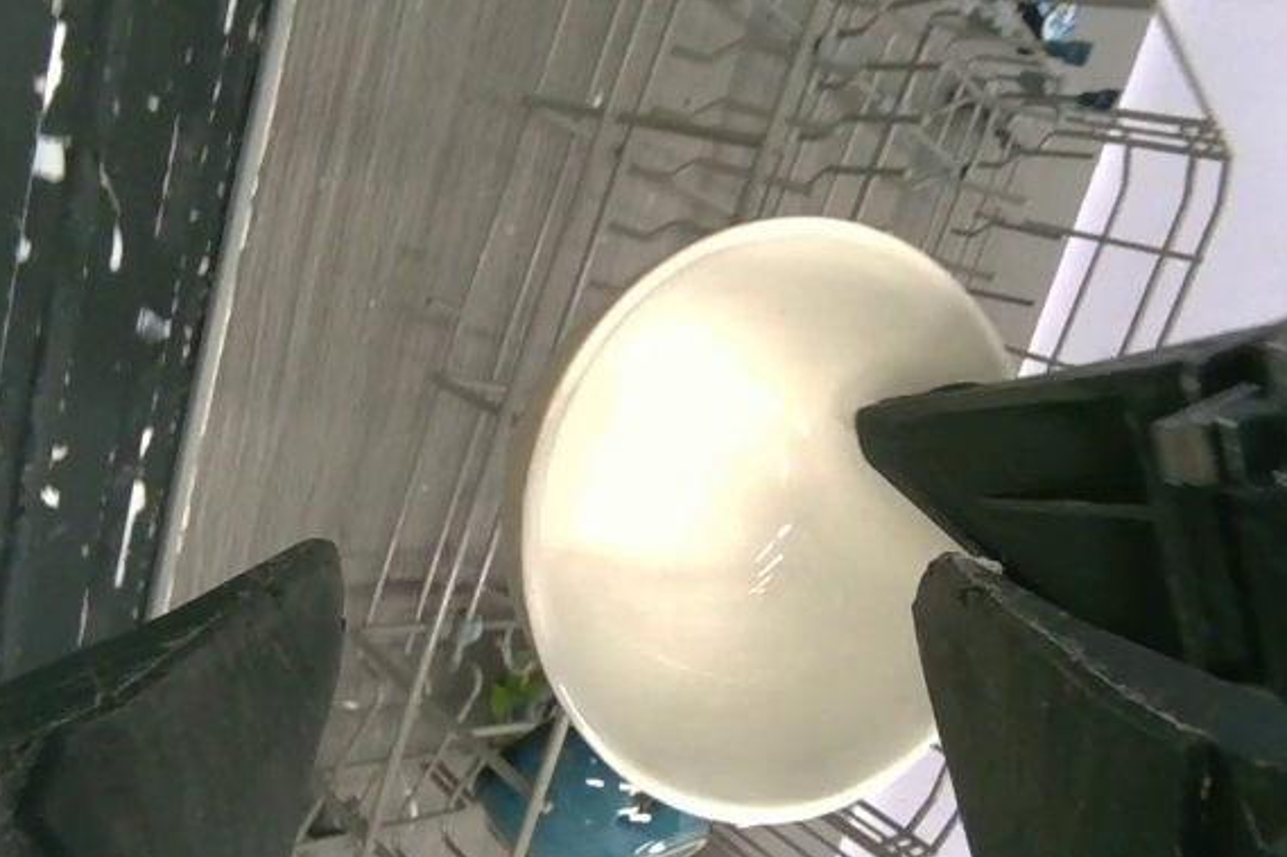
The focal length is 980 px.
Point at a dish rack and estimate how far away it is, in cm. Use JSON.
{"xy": [815, 73], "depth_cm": 53.0}
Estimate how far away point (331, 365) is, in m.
0.394
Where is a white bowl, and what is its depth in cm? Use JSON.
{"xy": [720, 548], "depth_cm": 22.9}
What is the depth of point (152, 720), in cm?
9.0
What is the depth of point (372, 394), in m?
0.413
